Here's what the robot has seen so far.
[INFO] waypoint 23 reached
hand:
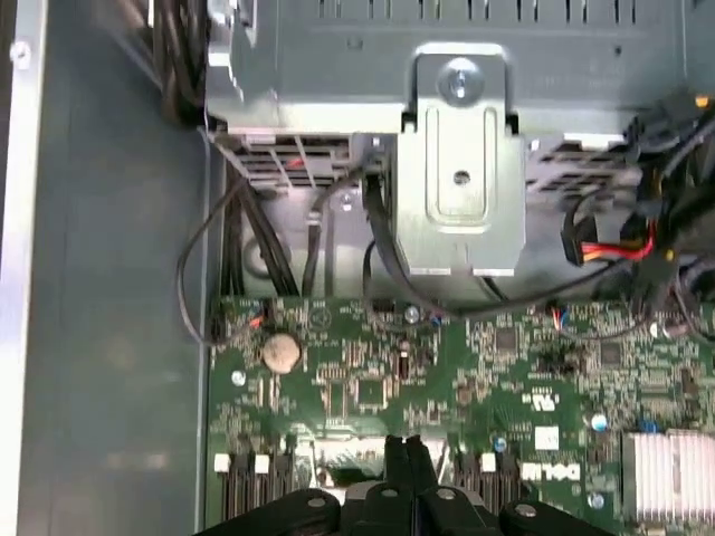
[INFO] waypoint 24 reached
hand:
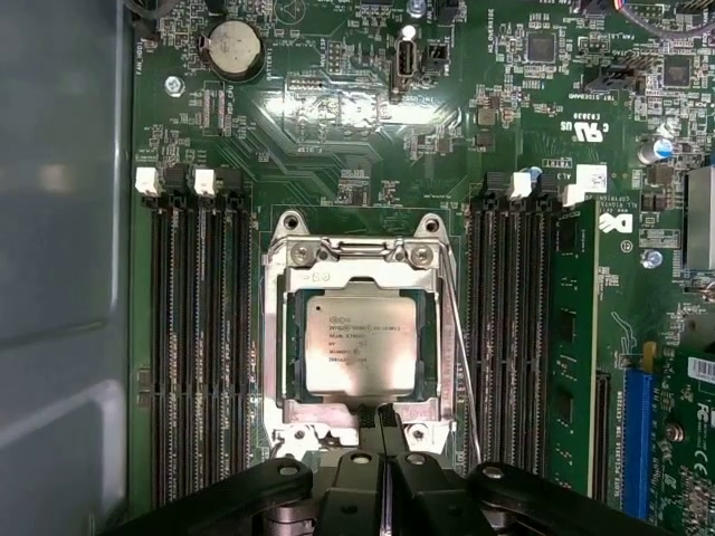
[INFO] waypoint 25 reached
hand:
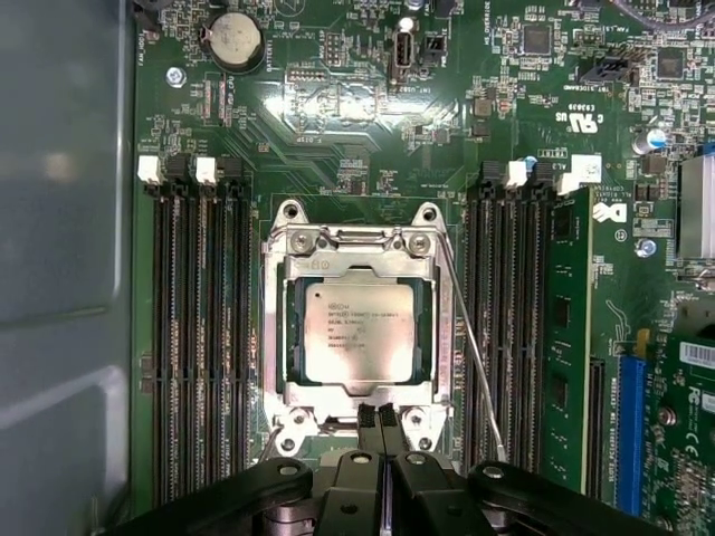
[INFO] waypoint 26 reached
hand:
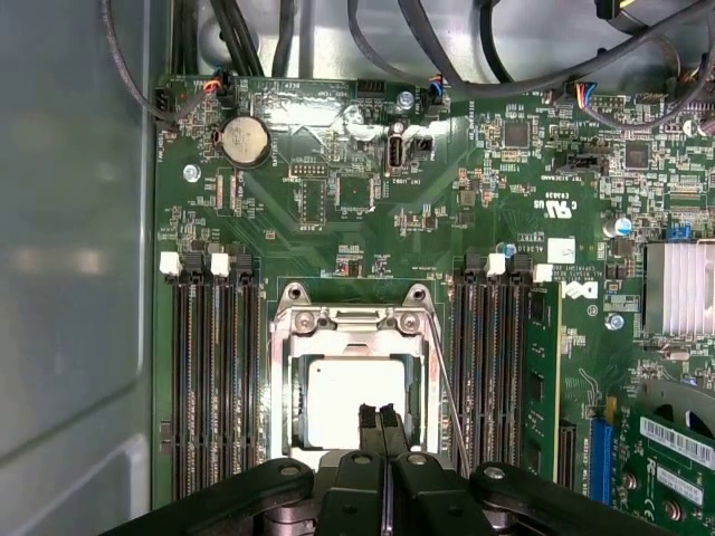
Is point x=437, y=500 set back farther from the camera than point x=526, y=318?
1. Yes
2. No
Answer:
2
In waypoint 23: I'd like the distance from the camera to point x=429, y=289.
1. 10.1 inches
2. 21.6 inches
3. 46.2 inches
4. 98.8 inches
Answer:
1
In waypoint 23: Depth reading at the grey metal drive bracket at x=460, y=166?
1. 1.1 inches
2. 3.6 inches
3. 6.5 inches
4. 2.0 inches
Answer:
3
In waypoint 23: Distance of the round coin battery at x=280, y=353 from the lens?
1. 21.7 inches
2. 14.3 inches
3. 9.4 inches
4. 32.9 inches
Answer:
3
